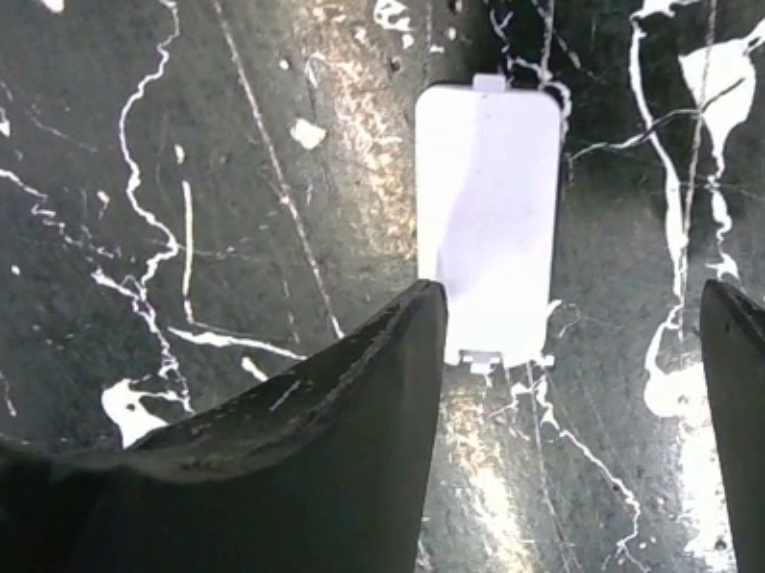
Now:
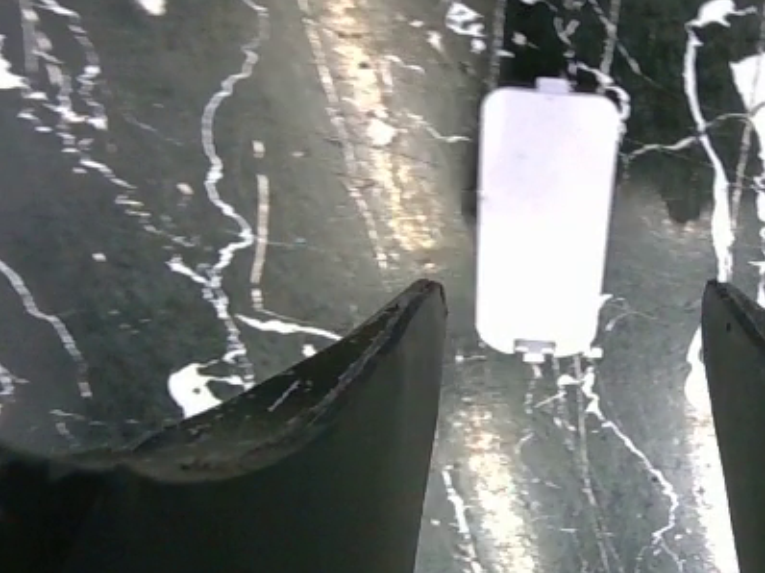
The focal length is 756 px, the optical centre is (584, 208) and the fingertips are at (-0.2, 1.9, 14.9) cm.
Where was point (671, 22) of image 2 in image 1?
[613, 13]
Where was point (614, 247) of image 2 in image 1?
[561, 251]
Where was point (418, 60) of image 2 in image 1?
[343, 57]
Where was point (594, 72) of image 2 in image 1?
[534, 67]
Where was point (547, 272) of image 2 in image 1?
[493, 279]
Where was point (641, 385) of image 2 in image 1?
[597, 393]
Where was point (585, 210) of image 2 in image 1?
[530, 213]
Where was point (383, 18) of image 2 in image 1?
[304, 12]
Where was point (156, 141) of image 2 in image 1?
[68, 147]
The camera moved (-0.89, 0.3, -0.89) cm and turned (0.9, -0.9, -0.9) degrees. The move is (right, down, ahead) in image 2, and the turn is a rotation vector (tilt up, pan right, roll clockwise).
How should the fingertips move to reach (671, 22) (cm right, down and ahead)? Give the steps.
Same point in image 1: (613, 13)
Lens distortion: small
Corrected for the turn = (613, 13) rotated by (-0.9, 0.9, 0.9) degrees = (628, 26)
Parallax in x = 628 - 671 = -43 px
Pixels from centre = 628 - 584 = 44 px
Depth = (focal length · move right - pixels from centre · move ahead) / parallax = (756 · (-0.89) - 44 · (-0.89)) / (-43) = (-672.84 - (-39.16)) / (-43) = -633.68 / (-43) = 14.7 cm
Right of the camera = (x - centre x) · depth / focal length = (671 - 584) · 14.7 / 756 = 1.7 cm
Down from the camera = (y - centre y) · depth / focal length = (22 - 208) · 14.7 / 756 = -3.6 cm
Offset = (right, down, depth) - fingertips = (1.7, -3.6, 14.7) - (-0.2, 1.9, 14.9) = (1.9, -5.5, -0.2) cm
If I closed now, would that point be between the fingertips? no
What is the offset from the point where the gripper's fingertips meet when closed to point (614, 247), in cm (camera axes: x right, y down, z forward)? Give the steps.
Same point in image 1: (561, 251)
Lens distortion: small
Corrected for the turn = (561, 251) rotated by (-0.9, 0.9, 0.9) degrees = (572, 263)
Parallax in x = 572 - 614 = -42 px
Pixels from centre = 572 - 584 = -12 px
Depth = (focal length · move right - pixels from centre · move ahead) / parallax = (756 · (-0.89) - (-12) · (-0.89)) / (-42) = (-672.84 - 10.68) / (-42) = -683.52 / (-42) = 16.3 cm
Right of the camera = (x - centre x) · depth / focal length = (614 - 584) · 16.3 / 756 = 0.6 cm
Down from the camera = (y - centre y) · depth / focal length = (247 - 208) · 16.3 / 756 = 0.8 cm
Offset = (right, down, depth) - fingertips = (0.6, 0.8, 16.3) - (-0.2, 1.9, 14.9) = (0.8, -1.1, 1.4) cm
If I closed now, would that point be between the fingertips? no
